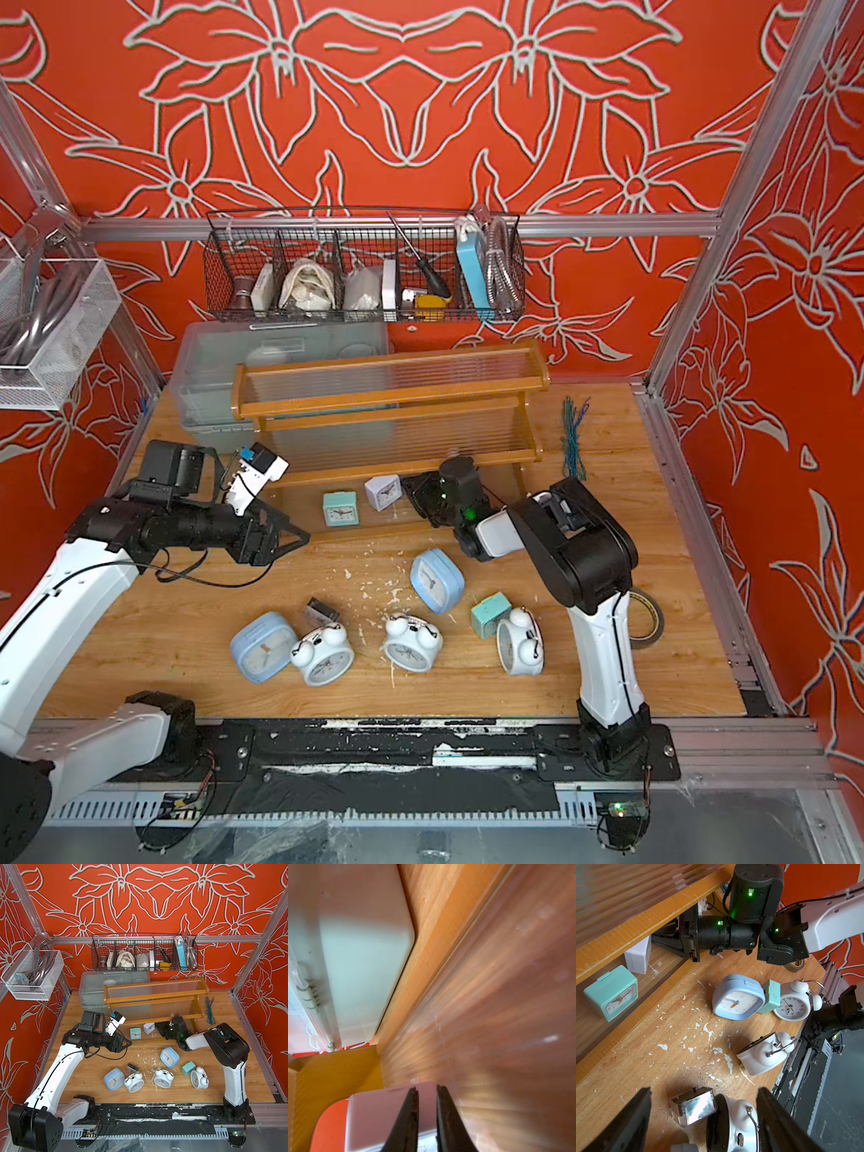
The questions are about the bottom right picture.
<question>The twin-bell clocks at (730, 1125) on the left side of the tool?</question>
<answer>no</answer>
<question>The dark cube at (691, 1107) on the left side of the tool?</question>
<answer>yes</answer>
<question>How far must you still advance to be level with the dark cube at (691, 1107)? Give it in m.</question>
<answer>approximately 0.076 m</answer>
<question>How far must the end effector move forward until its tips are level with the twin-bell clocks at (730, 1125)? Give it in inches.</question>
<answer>approximately 2.2 in</answer>
